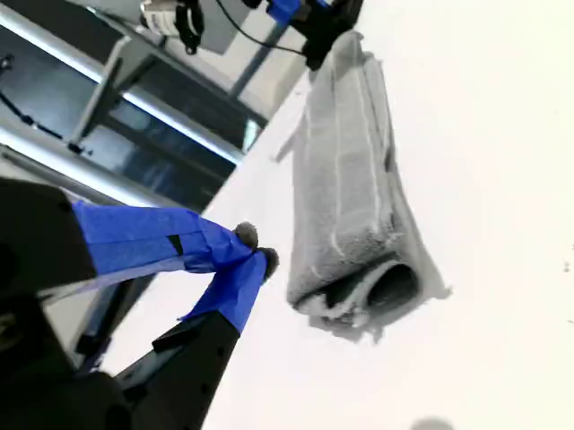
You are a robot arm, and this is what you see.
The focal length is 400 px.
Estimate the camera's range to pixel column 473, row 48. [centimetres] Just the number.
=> 25.3
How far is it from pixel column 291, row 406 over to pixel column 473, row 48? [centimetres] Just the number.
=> 24.3
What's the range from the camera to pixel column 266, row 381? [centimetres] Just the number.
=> 27.2
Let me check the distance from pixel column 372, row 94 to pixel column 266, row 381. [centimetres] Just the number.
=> 24.0
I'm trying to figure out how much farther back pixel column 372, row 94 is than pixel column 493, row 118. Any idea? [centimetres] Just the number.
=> 13.4
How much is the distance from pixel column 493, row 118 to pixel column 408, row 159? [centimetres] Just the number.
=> 5.9
